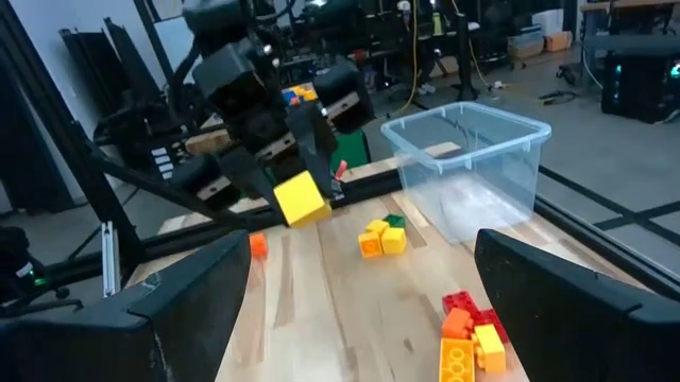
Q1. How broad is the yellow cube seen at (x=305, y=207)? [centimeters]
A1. around 3 centimeters

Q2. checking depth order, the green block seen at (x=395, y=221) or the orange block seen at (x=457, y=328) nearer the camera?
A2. the orange block

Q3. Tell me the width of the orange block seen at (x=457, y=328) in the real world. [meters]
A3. around 0.03 meters

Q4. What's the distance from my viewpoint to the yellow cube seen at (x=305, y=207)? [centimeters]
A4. around 25 centimeters

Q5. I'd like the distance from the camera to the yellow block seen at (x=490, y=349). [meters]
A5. around 0.33 meters

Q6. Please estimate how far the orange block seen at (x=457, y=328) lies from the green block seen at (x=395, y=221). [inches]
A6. around 10 inches

